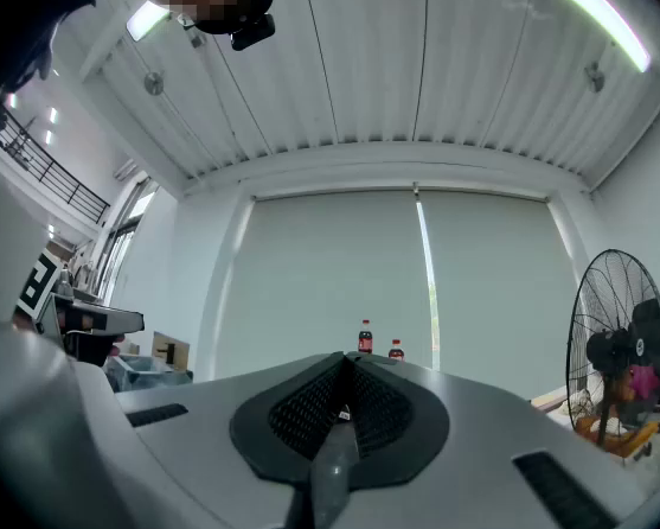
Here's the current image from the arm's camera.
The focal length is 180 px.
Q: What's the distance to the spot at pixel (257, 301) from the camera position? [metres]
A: around 1.4 m
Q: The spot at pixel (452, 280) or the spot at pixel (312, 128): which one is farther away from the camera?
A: the spot at pixel (312, 128)
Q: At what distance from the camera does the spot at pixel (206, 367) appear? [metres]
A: around 1.2 m
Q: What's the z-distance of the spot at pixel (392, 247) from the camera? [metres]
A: around 1.4 m
